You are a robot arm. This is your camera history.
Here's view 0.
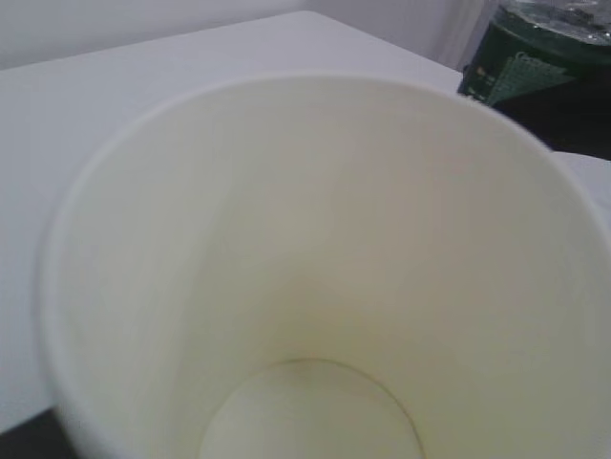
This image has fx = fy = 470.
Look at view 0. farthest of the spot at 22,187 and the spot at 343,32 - The spot at 343,32.
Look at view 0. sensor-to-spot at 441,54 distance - 125.9 centimetres.
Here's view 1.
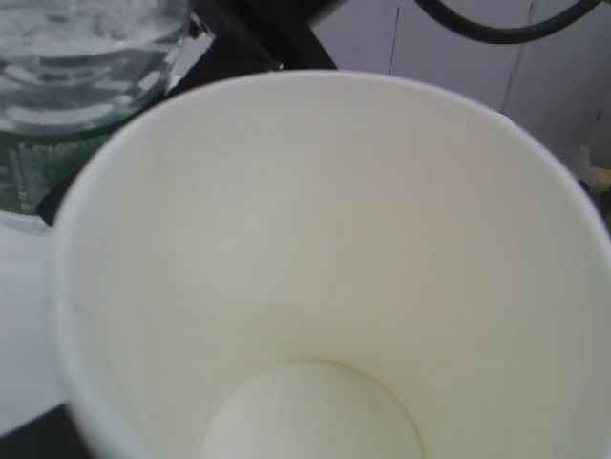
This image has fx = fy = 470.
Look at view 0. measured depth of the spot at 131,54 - 48.5 centimetres.
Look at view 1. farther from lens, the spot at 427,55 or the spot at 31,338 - The spot at 427,55.
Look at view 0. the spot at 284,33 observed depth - 64.9 centimetres.
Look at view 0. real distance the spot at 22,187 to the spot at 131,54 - 23.6 centimetres.
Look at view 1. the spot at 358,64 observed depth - 158.6 centimetres.
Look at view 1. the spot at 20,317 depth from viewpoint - 27.8 centimetres.
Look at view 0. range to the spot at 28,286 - 24.4 centimetres.
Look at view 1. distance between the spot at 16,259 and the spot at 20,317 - 6.0 centimetres.
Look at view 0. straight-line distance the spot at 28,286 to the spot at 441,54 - 122.4 centimetres.
